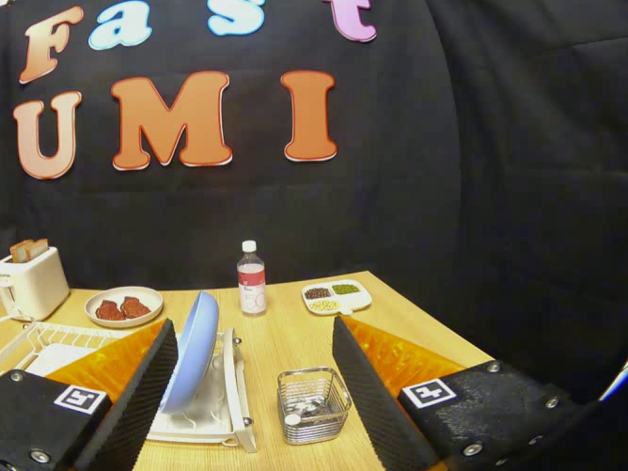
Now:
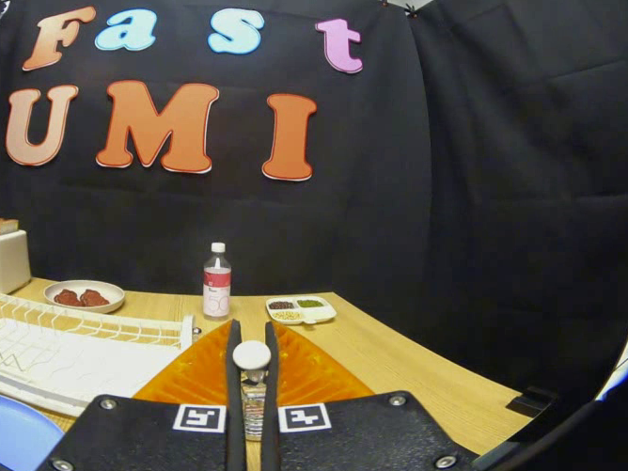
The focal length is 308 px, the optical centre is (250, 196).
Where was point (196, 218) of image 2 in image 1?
[223, 211]
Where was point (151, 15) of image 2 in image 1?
[143, 6]
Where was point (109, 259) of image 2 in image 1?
[141, 262]
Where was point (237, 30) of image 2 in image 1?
[237, 9]
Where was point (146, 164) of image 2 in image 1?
[164, 162]
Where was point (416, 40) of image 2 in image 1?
[428, 2]
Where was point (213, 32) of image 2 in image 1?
[212, 15]
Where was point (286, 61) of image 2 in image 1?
[294, 36]
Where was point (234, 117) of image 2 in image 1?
[248, 101]
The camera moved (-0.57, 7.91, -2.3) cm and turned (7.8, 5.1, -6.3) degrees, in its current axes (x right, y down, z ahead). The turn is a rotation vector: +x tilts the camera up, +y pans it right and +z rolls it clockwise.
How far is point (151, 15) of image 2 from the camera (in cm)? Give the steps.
In image 1: (143, 6)
Lens distortion: too large to triangulate
Depth by eye ≈ 87.1 cm
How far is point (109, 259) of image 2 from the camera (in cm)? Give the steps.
In image 1: (141, 262)
Lens distortion: too large to triangulate
Depth by eye ≈ 81.6 cm
